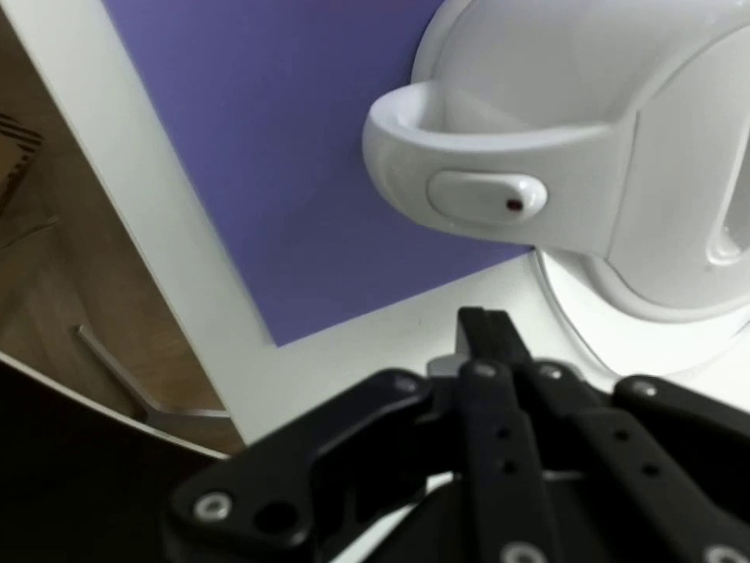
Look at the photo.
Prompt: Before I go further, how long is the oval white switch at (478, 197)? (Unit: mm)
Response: 39

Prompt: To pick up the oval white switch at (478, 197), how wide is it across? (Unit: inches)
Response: 0.7

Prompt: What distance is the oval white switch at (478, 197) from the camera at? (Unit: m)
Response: 0.185

